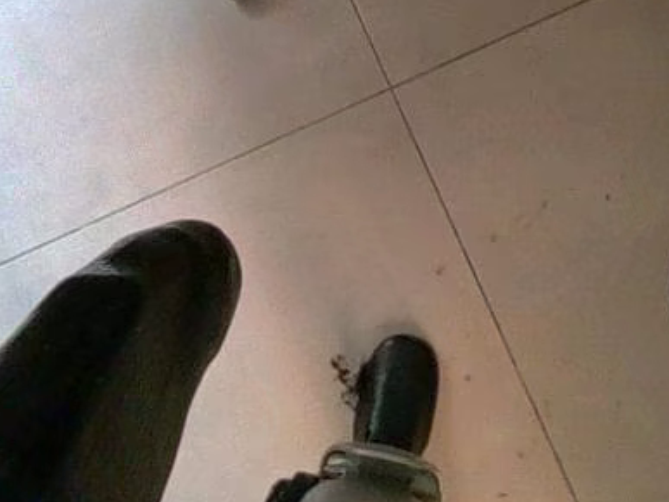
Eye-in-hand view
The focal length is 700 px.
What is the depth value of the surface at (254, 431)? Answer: 27.4 in.
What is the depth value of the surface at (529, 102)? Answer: 25.9 in.
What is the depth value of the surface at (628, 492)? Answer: 25.0 in.
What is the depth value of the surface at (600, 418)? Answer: 25.2 in.
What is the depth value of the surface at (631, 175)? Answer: 25.3 in.
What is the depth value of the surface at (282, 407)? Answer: 27.3 in.
